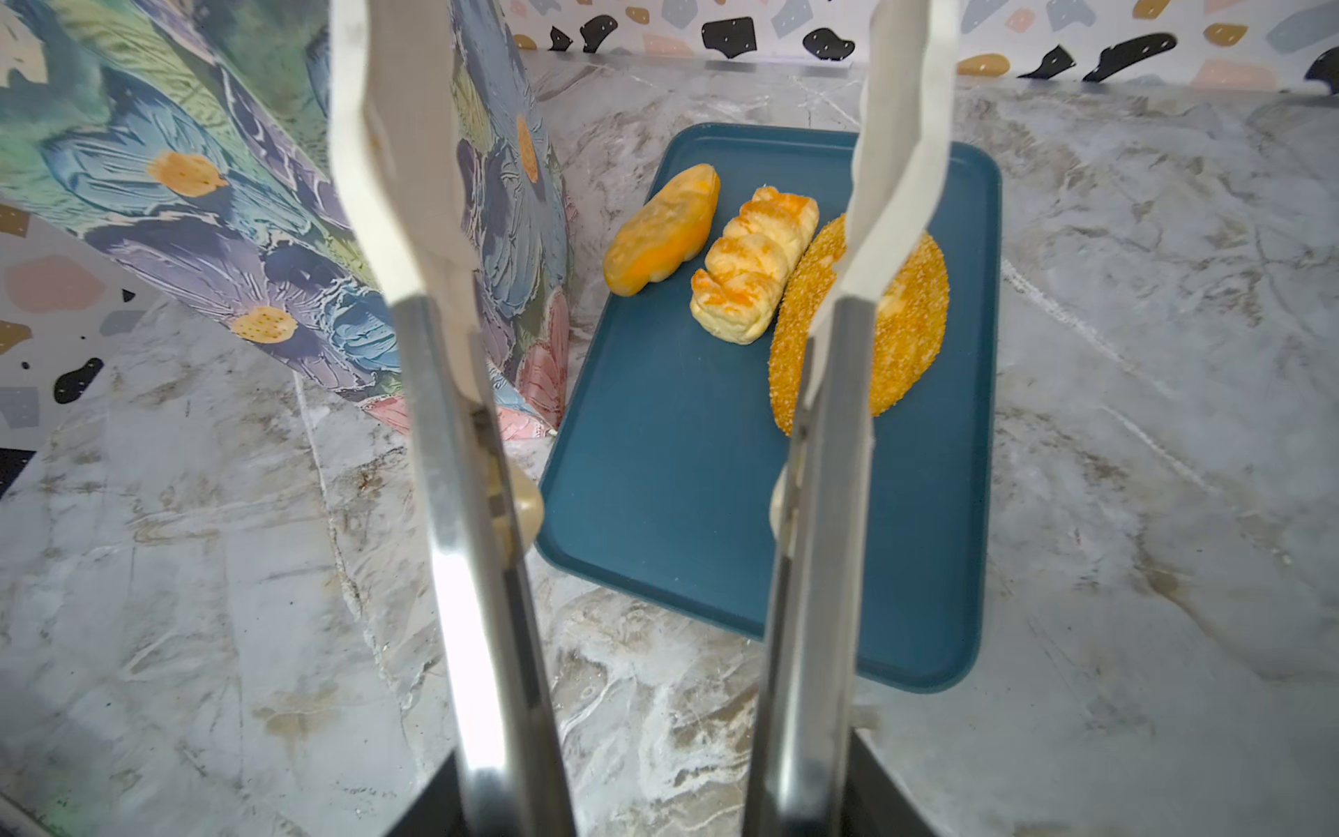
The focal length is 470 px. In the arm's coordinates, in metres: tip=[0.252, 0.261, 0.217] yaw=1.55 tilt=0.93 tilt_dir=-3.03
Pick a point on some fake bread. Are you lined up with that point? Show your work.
Fake bread: pixel (754, 264)
Going straight down, the gripper lands at: (717, 666)
Error right in the image ≈ 0.043 m
Error up in the image ≈ 0.227 m
Image right, in the arm's axes = (cos(yaw), sin(yaw)) = (cos(1.55), sin(1.55)) = (0.021, 1.000)
Image up, in the arm's axes = (-sin(yaw), cos(yaw)) = (-1.000, 0.021)
Move = error right × image right + error up × image up = 0.043 × (0.021, 1.000) + 0.227 × (-1.000, 0.021) = (-0.226, 0.048) m
New position = tip + move = (0.252, 0.261) + (-0.226, 0.048) = (0.026, 0.309) m
Distance to move = √((-0.226)² + 0.048²) = 0.231 m
Lined up (within 0.02 m)? 0.231 ≥ 0.02, so no
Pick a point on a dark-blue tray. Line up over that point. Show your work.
Dark-blue tray: pixel (689, 508)
Going straight down, the gripper lands at: (717, 666)
Error right in the image ≈ -0.012 m
Error up in the image ≈ 0.087 m
Image right, in the arm's axes = (cos(yaw), sin(yaw)) = (cos(1.55), sin(1.55)) = (0.021, 1.000)
Image up, in the arm's axes = (-sin(yaw), cos(yaw)) = (-1.000, 0.021)
Move = error right × image right + error up × image up = -0.012 × (0.021, 1.000) + 0.087 × (-1.000, 0.021) = (-0.087, -0.010) m
New position = tip + move = (0.252, 0.261) + (-0.087, -0.010) = (0.165, 0.251) m
Distance to move = √((-0.087)² + (-0.010)²) = 0.088 m
Already lined up (within 0.02 m)? 0.088 ≥ 0.02, so no
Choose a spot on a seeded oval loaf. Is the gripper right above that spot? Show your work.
Seeded oval loaf: pixel (909, 333)
Going straight down, the gripper lands at: (717, 666)
Error right in the image ≈ 0.126 m
Error up in the image ≈ 0.162 m
Image right, in the arm's axes = (cos(yaw), sin(yaw)) = (cos(1.55), sin(1.55)) = (0.021, 1.000)
Image up, in the arm's axes = (-sin(yaw), cos(yaw)) = (-1.000, 0.021)
Move = error right × image right + error up × image up = 0.126 × (0.021, 1.000) + 0.162 × (-1.000, 0.021) = (-0.159, 0.129) m
New position = tip + move = (0.252, 0.261) + (-0.159, 0.129) = (0.093, 0.390) m
Distance to move = √((-0.159)² + 0.129²) = 0.205 m
Lined up (within 0.02 m)? 0.205 ≥ 0.02, so no
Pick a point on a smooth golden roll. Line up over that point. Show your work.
Smooth golden roll: pixel (663, 232)
Going straight down, the gripper lands at: (717, 666)
Error right in the image ≈ -0.019 m
Error up in the image ≈ 0.265 m
Image right, in the arm's axes = (cos(yaw), sin(yaw)) = (cos(1.55), sin(1.55)) = (0.021, 1.000)
Image up, in the arm's axes = (-sin(yaw), cos(yaw)) = (-1.000, 0.021)
Move = error right × image right + error up × image up = -0.019 × (0.021, 1.000) + 0.265 × (-1.000, 0.021) = (-0.265, -0.013) m
New position = tip + move = (0.252, 0.261) + (-0.265, -0.013) = (-0.013, 0.248) m
Distance to move = √((-0.265)² + (-0.013)²) = 0.265 m
Already lined up (within 0.02 m)? 0.265 ≥ 0.02, so no
